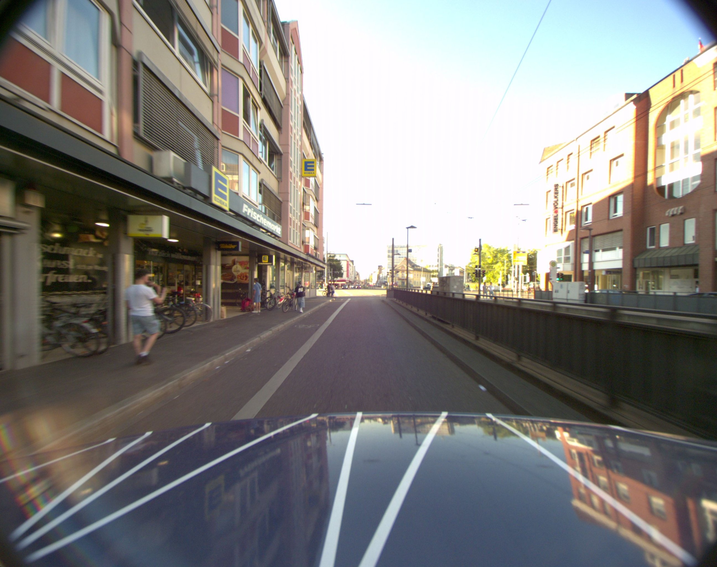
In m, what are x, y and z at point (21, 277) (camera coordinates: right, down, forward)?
(-5.33, -0.14, 3.97)

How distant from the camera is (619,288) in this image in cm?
2488

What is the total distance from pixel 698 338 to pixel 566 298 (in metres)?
17.5

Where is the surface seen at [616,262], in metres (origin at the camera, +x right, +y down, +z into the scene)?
(22.76, -2.10, 22.30)

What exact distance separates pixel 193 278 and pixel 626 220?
3243 centimetres

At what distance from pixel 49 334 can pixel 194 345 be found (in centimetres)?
246

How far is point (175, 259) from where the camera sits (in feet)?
36.9

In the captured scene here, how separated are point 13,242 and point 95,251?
5011 mm

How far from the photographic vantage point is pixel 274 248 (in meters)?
12.3

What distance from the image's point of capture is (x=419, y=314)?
1066 centimetres

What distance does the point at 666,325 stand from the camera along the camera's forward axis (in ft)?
29.6

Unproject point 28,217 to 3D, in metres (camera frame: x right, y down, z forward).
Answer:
(-5.33, -1.10, 4.05)

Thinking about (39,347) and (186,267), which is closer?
(39,347)

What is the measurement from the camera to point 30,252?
408 centimetres

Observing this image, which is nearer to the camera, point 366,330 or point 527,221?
point 366,330

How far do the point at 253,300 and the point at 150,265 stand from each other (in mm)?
4399

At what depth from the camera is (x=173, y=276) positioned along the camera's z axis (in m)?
11.3

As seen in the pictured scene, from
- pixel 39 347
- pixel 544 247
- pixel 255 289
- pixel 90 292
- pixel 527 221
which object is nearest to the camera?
pixel 39 347

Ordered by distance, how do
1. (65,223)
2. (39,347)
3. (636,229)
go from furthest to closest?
(636,229), (65,223), (39,347)

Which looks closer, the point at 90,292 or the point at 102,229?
the point at 102,229

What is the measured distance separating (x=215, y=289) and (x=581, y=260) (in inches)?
1281

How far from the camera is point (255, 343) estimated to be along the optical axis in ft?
22.7

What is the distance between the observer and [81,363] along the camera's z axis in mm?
4731
